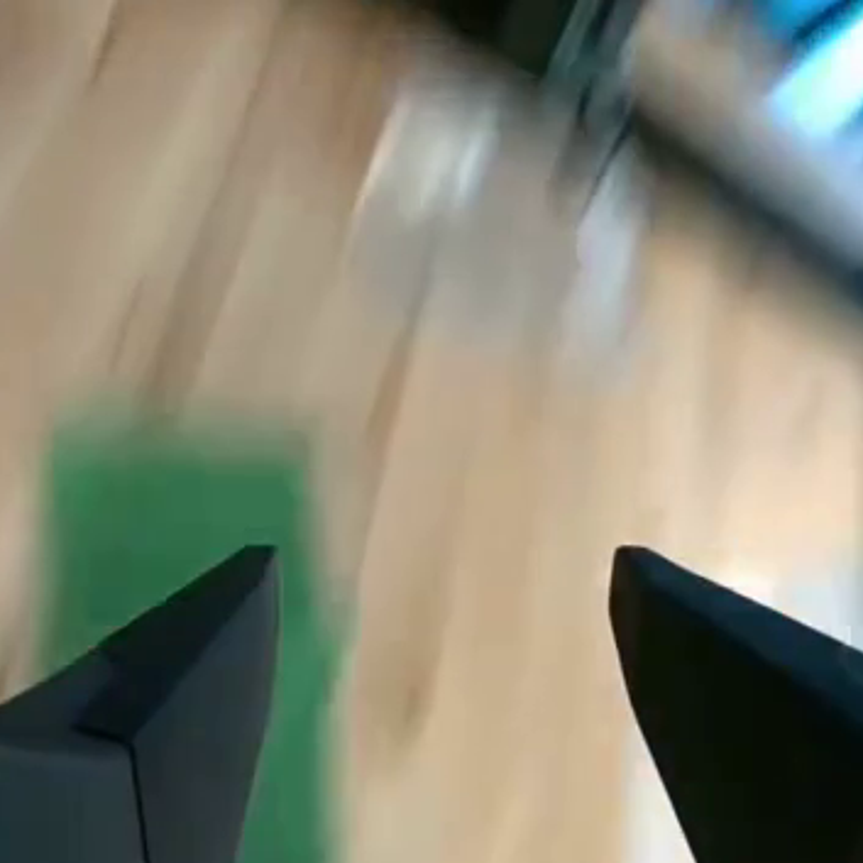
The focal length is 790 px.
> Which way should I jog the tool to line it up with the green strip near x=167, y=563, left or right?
Looks like left.
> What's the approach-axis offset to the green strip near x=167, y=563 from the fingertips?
14.7 cm more.
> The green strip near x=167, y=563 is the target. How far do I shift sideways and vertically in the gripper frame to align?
It's 8.4 cm to the left and 8.0 cm down in the gripper's frame.
